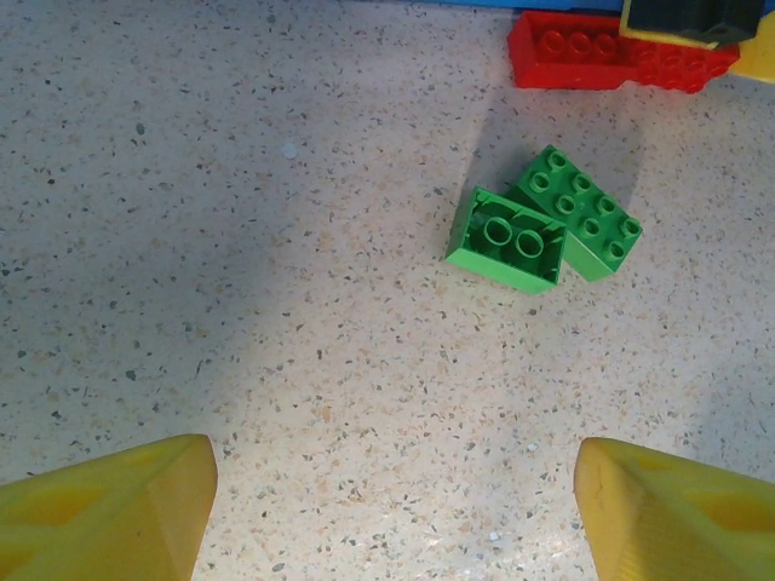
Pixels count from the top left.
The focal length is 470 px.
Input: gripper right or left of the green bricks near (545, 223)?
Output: Left.
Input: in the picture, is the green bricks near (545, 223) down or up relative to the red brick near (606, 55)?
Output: Down.
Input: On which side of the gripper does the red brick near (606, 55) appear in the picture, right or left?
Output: Right.
